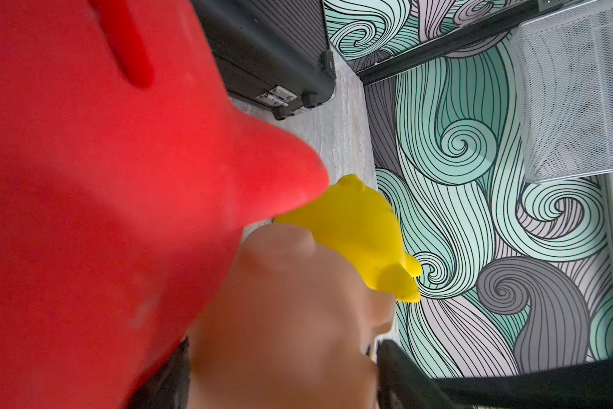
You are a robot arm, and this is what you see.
Give me the side offset to the black case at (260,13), measured from the fingertips. (in inches) Use signs: + is right. Answer: -0.4
Along the approach vector, what's the offset from the TCP to the black case (inches)? Answer: 4.8
In the wrist camera's image, what's the vertical gap between the black case and the gripper's pointing direction (inches)? Positive means down. Answer: -4.5
